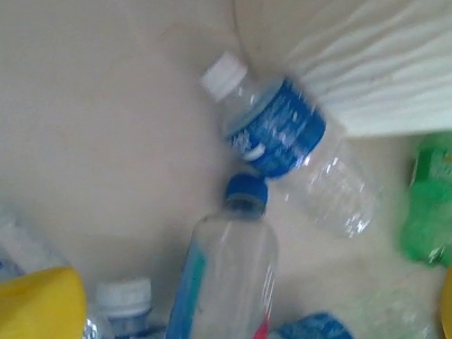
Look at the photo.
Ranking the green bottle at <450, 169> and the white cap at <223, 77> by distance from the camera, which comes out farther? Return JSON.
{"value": "green bottle"}
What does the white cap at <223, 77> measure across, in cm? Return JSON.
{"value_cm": 2.1}
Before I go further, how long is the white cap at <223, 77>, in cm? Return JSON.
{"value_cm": 3.1}
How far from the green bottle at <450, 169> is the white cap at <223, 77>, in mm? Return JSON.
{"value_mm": 218}
